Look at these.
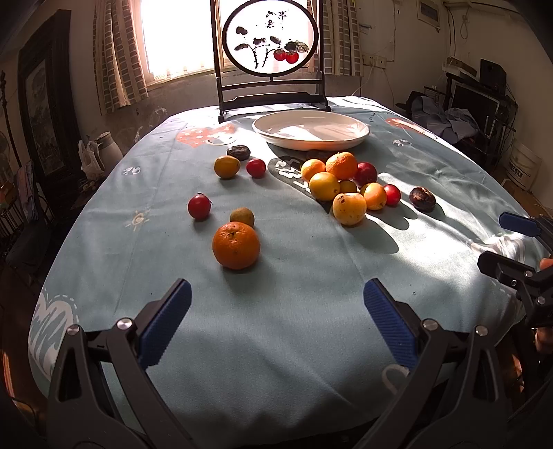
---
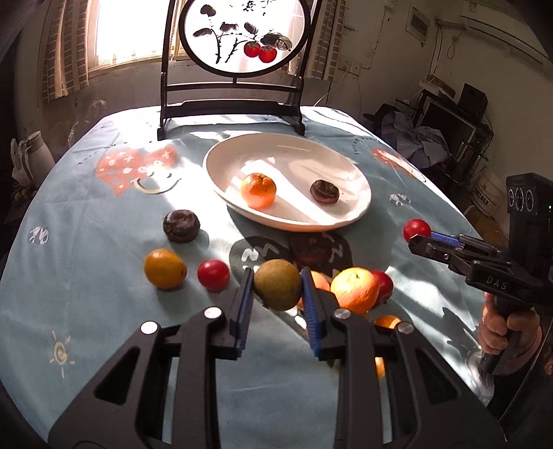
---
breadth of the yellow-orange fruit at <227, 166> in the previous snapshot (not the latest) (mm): 42
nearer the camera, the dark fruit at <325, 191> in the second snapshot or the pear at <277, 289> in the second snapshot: pear
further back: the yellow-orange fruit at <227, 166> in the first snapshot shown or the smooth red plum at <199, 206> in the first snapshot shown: yellow-orange fruit
